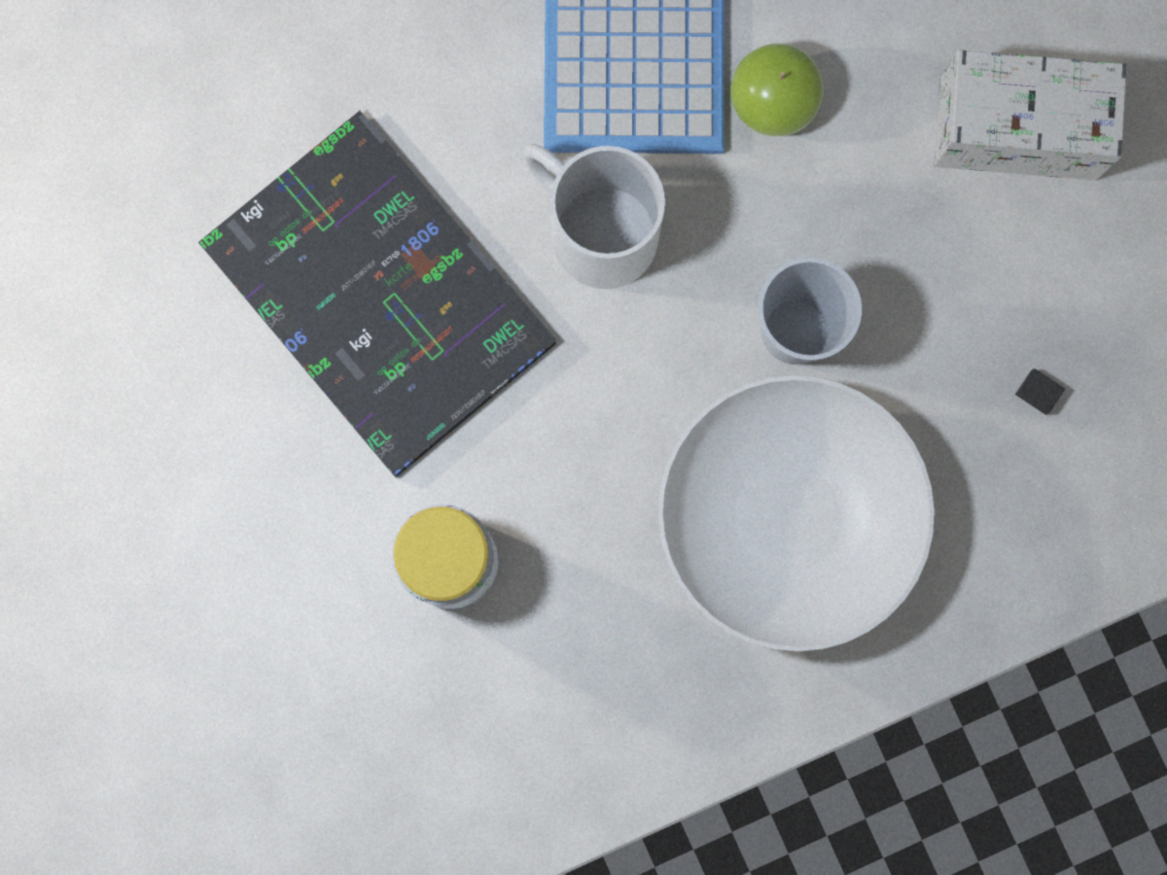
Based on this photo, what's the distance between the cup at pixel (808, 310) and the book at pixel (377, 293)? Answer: 0.31 metres
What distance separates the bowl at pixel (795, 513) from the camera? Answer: 1.41 metres
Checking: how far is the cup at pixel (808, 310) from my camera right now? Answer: 1.43 metres
